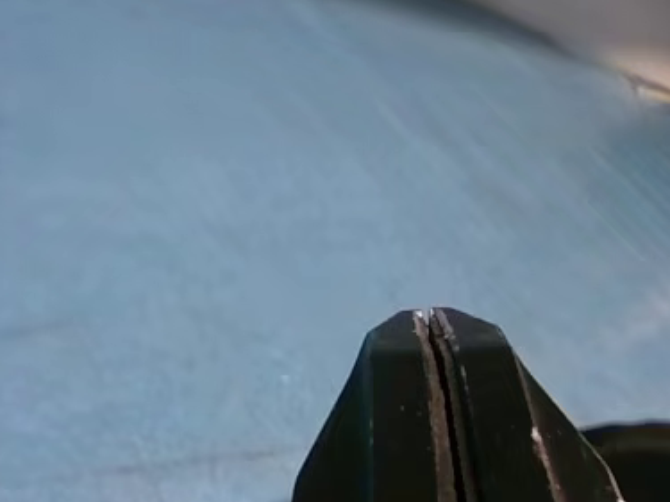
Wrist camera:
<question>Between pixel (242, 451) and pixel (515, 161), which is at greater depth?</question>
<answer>pixel (515, 161)</answer>
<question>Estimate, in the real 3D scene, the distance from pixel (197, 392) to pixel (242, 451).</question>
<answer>2.2 centimeters</answer>
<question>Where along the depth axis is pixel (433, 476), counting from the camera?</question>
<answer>6.6 centimeters</answer>
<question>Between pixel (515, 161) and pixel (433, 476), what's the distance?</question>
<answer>40.2 centimeters</answer>
